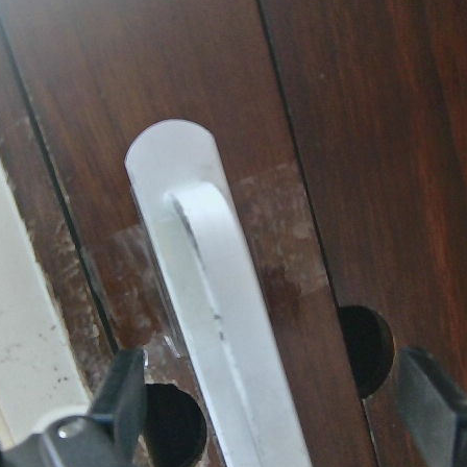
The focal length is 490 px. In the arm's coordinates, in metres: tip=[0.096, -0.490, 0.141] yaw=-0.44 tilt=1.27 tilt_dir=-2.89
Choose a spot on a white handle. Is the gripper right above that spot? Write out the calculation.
White handle: pixel (174, 164)
Spot straight below the gripper: (269, 353)
Gap right in the image ≈ -0.052 m
Gap up in the image ≈ 0.043 m
Image right, in the arm's axes = (cos(yaw), sin(yaw)) = (cos(-0.44), sin(-0.44)) = (0.905, -0.426)
Image up, in the arm's axes = (-sin(yaw), cos(yaw)) = (0.426, 0.905)
Move = gap right · image right + gap up · image up = -0.052 · (0.905, -0.426) + 0.043 · (0.426, 0.905) = (-0.029, 0.061) m
New position = tip + move = (0.096, -0.490) + (-0.029, 0.061) = (0.067, -0.429) m
Length of the move = √((-0.029)² + 0.061²) = 0.068 m
Lined up (within 0.02 m)? 0.068 ≥ 0.02, so no
